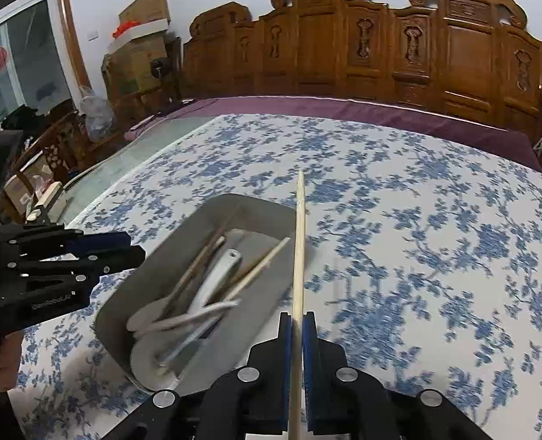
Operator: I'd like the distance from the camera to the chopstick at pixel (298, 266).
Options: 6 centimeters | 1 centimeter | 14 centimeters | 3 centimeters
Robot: 14 centimeters
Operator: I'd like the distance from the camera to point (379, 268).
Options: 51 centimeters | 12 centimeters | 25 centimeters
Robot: 25 centimeters
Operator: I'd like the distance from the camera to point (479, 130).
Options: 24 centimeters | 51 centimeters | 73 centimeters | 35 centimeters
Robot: 73 centimeters
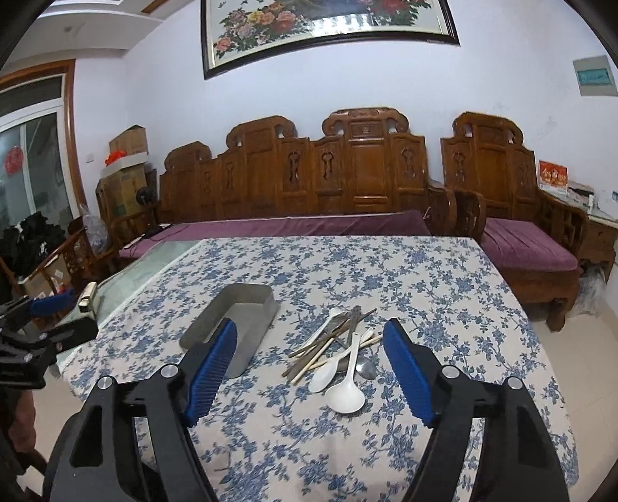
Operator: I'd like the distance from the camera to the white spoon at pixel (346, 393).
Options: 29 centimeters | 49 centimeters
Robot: 29 centimeters
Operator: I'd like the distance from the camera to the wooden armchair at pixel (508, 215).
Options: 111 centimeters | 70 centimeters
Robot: 111 centimeters
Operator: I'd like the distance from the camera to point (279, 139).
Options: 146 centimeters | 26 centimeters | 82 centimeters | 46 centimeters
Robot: 146 centimeters
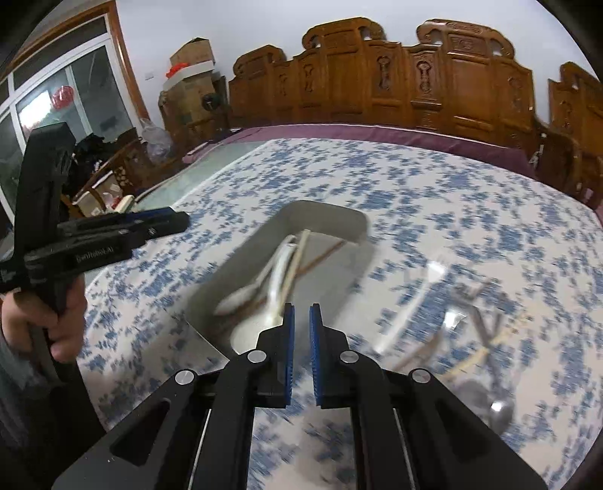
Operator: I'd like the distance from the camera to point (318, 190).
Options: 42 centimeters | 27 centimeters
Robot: 42 centimeters
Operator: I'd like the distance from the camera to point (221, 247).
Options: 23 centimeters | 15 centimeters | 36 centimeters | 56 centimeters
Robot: 36 centimeters
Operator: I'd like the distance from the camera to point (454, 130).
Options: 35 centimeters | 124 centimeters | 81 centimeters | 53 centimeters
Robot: 81 centimeters
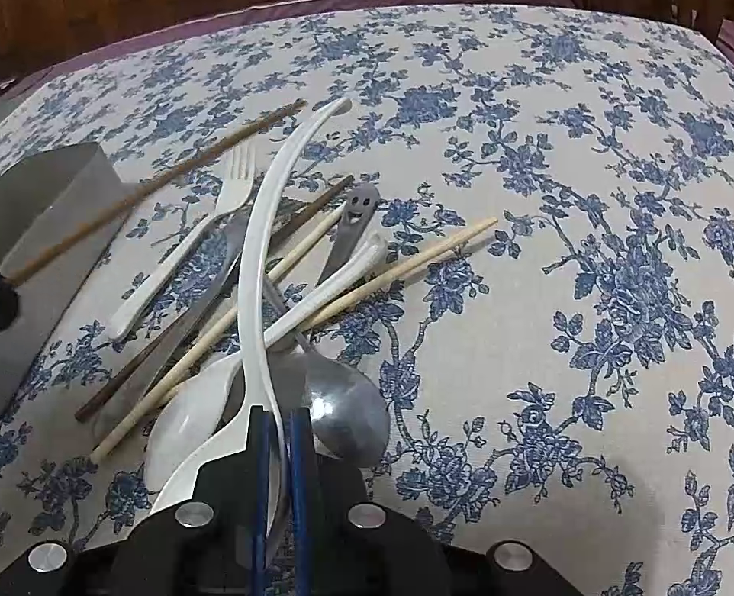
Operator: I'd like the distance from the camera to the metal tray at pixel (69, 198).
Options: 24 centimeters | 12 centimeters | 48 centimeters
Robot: 24 centimeters
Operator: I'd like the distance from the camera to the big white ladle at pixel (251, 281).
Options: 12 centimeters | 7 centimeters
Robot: 12 centimeters
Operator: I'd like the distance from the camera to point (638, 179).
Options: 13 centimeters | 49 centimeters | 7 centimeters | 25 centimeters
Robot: 25 centimeters
